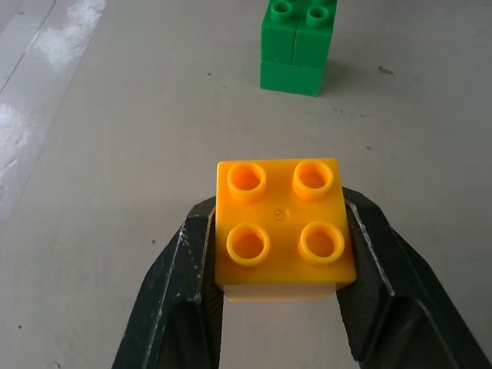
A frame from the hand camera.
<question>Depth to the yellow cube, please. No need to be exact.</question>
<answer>3 inches</answer>
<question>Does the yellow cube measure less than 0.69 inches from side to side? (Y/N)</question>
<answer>N</answer>
